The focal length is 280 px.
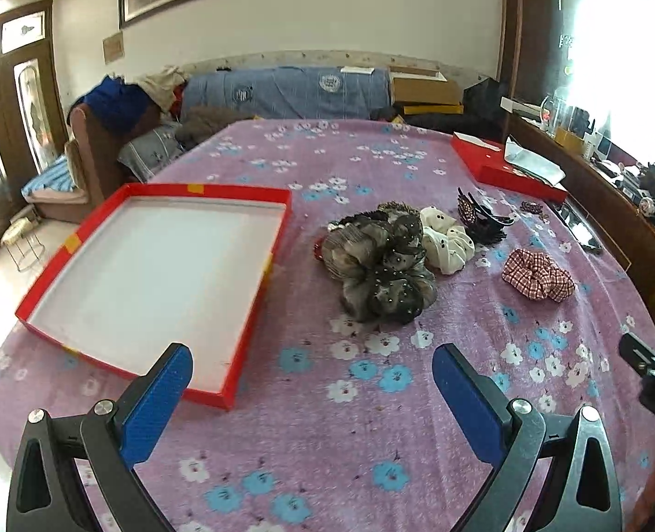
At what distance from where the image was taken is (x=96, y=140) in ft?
3.733

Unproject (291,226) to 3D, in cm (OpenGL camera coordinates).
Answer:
(-4.2, 4.7, -33.1)

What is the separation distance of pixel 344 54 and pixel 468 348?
1937 millimetres

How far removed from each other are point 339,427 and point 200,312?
0.147m

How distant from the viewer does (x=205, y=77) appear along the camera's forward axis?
1.565m

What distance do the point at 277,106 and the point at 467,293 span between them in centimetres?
167.5

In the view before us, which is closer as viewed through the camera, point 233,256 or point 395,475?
point 395,475

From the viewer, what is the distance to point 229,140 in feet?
1.870

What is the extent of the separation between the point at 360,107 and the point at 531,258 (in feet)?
4.924

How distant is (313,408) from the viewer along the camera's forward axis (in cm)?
17.7

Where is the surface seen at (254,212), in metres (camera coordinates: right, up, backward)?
(-0.089, 0.066, -0.338)

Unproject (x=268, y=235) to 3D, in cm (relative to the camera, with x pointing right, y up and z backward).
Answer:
(-6.5, 3.4, -30.8)

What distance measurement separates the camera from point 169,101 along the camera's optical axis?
1.565 m

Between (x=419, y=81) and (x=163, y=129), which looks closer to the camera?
(x=419, y=81)

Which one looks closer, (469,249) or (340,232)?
(340,232)

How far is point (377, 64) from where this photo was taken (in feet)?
4.876

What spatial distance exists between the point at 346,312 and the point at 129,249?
0.255 metres

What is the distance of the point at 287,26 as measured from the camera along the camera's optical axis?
55.34 inches

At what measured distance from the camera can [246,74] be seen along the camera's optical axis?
1526 millimetres

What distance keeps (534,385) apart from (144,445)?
10.64 inches

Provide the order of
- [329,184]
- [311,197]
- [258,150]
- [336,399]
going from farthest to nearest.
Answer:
1. [258,150]
2. [329,184]
3. [311,197]
4. [336,399]

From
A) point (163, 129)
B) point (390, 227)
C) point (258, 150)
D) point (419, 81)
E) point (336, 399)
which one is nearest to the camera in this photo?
point (336, 399)

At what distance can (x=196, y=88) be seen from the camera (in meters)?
1.560
